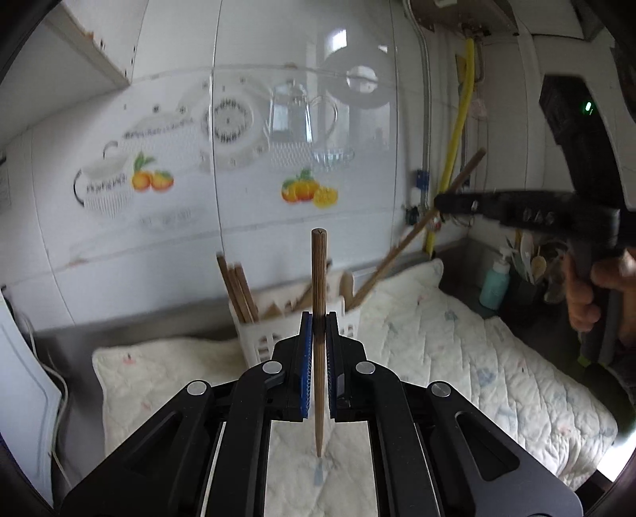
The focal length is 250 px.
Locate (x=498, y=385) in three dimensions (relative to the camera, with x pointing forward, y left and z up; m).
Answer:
(0.295, -0.308, -0.220)

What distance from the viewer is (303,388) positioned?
0.07 m

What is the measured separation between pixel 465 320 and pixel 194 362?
0.56 metres

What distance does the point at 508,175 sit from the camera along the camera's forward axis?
0.47 meters

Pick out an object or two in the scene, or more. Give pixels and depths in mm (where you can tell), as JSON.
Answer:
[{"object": "wooden chopstick", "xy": [318, 271]}, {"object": "quilted white cloth", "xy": [457, 350], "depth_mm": 393}, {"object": "white slotted utensil basket", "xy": [258, 338], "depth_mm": 292}]

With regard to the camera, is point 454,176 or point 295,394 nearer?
point 295,394

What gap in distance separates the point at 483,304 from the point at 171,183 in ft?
2.34

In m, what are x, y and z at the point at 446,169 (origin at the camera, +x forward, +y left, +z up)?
(0.455, -0.273, 0.190)

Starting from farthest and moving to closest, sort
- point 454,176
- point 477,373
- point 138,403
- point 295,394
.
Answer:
1. point 454,176
2. point 477,373
3. point 138,403
4. point 295,394

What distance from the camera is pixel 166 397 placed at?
0.29 metres

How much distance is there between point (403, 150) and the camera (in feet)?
1.43

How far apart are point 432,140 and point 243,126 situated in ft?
1.30

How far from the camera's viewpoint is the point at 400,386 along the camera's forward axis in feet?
0.22

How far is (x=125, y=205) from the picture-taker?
0.26 m

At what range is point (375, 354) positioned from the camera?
41.0 cm

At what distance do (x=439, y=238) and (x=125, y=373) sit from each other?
74.6 centimetres

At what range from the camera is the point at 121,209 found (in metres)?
0.26

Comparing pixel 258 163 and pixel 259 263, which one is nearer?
pixel 258 163
